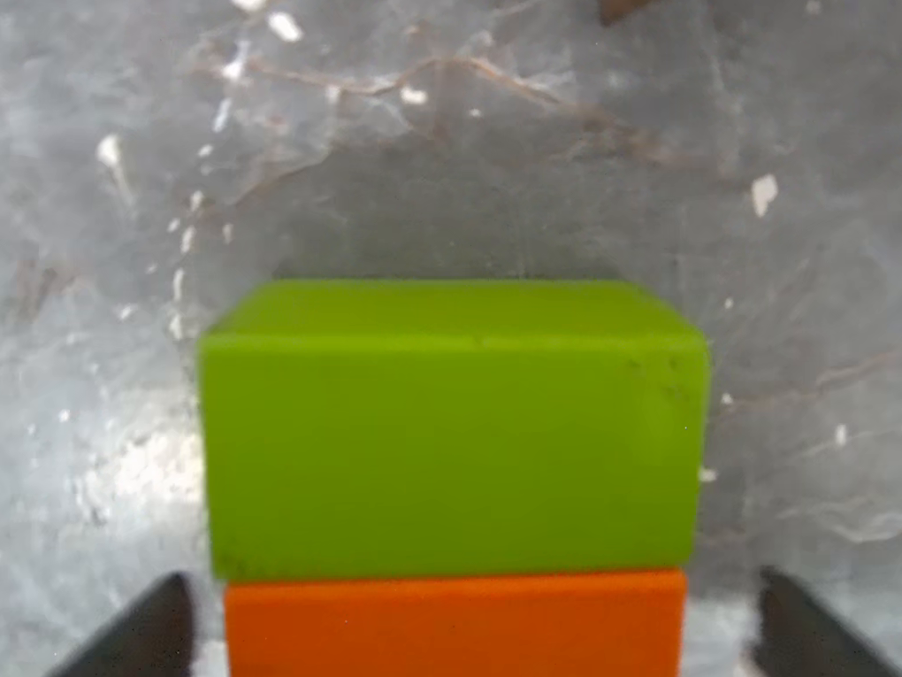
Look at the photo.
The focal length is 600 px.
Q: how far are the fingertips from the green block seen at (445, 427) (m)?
~0.04 meters.
